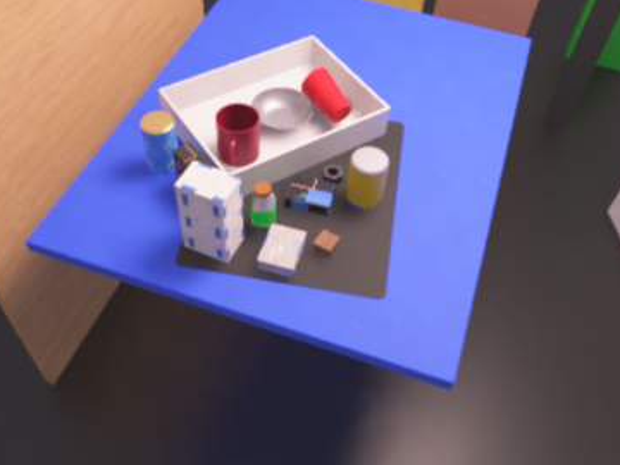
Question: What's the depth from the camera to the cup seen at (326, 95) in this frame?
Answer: 1.40 metres

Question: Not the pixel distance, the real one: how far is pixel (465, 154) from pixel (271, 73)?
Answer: 0.50 metres

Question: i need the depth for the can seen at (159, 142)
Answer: 1.26 metres

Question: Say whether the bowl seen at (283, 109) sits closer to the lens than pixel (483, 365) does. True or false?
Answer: true

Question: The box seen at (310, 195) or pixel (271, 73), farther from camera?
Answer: pixel (271, 73)

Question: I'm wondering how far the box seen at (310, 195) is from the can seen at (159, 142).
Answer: 0.31 metres

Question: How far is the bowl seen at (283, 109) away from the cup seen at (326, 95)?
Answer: 0.13 metres

